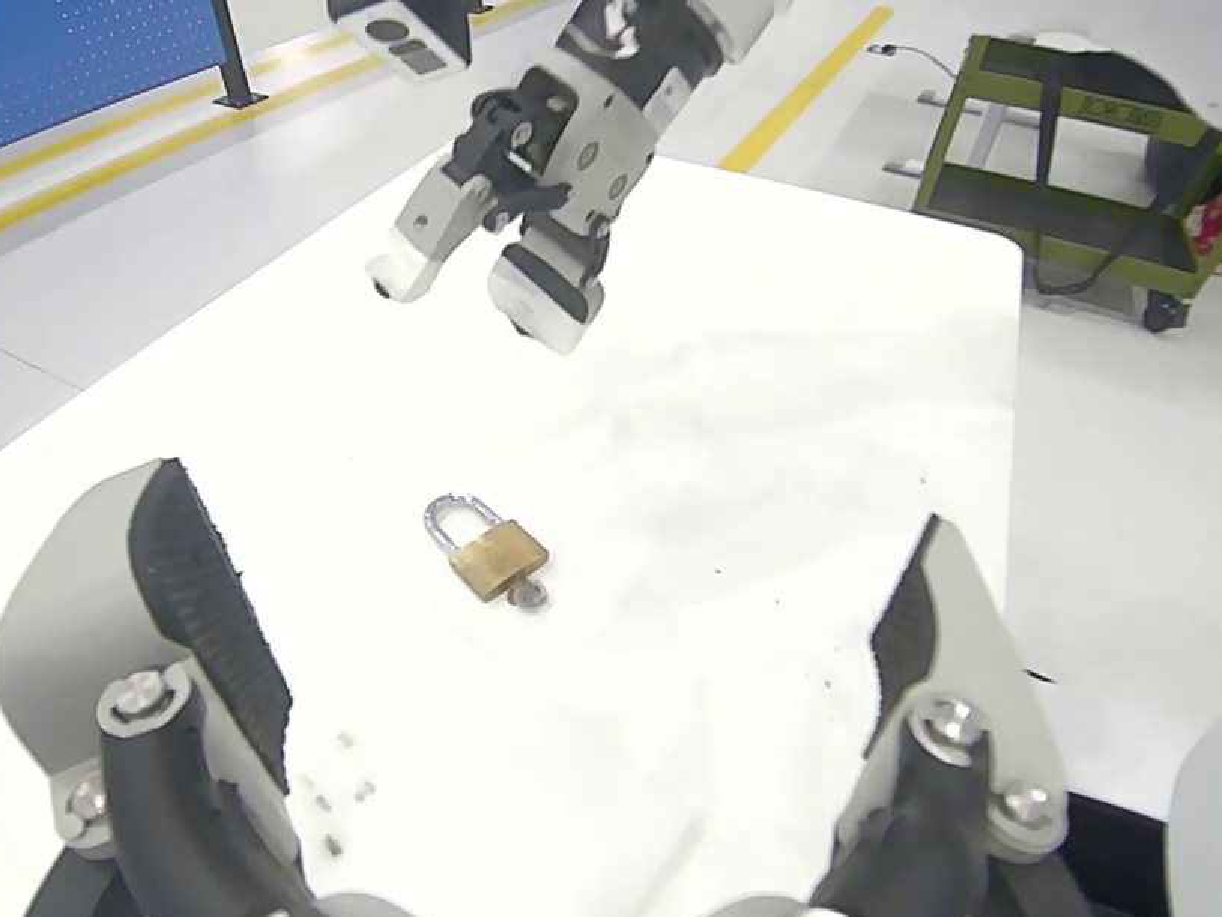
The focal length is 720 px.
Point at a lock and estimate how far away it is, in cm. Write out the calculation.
Pixel: (499, 561)
Endpoints: (462, 578), (517, 523)
Span in the image = √((517 - 462)² + (578 - 523)²) = 78 px
Physical span ≈ 4.3 cm
Depth = focal length · physical span / span in the image = 720 · 4.3 / 78 = 39.7 cm
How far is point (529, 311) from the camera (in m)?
0.31
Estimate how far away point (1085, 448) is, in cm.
143.5
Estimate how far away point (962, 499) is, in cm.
44.2
